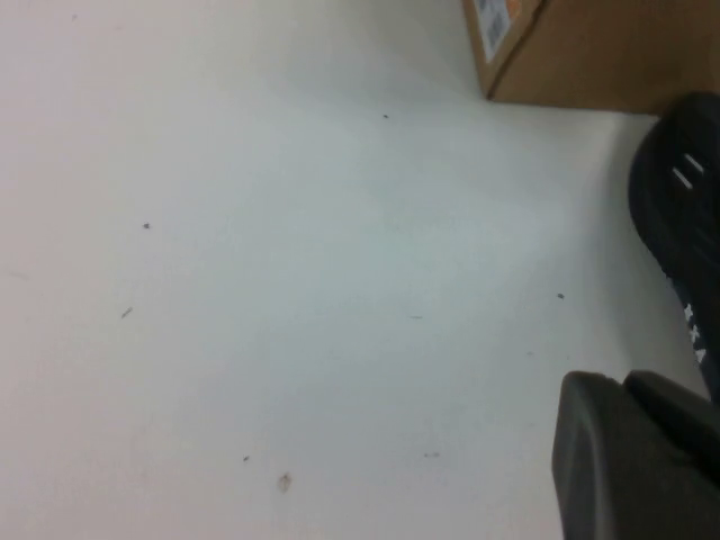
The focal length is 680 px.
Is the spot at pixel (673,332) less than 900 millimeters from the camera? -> yep
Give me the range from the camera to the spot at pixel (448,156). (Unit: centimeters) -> approximately 44.1 centimeters
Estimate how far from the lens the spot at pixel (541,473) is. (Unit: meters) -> approximately 0.355 meters
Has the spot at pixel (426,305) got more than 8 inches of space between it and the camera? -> yep
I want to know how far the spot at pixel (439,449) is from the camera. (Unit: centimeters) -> approximately 34.9 centimeters
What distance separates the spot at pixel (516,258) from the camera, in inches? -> approximately 16.4 inches
